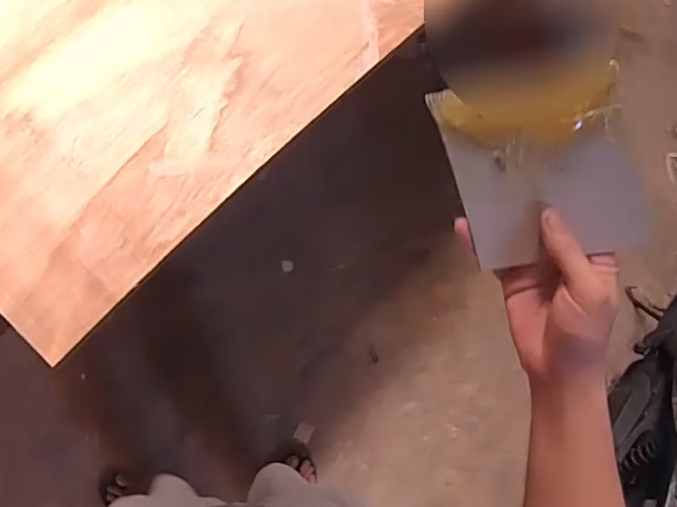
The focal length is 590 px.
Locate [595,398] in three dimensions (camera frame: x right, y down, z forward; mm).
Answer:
(189, 93, 384)

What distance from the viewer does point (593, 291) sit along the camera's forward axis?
360mm

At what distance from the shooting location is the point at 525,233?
39.6 centimetres

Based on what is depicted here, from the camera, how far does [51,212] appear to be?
0.605 meters

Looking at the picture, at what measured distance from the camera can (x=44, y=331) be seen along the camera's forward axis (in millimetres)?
572

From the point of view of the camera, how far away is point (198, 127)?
0.682 m

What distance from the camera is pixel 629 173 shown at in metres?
2.043

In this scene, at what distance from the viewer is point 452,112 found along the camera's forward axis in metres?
0.373

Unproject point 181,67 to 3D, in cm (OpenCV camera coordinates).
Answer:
(-18.6, -24.0, 70.0)

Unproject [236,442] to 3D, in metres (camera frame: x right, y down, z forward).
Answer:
(-0.251, 0.477, 1.409)

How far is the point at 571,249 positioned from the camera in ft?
1.236

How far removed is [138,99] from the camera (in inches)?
26.59
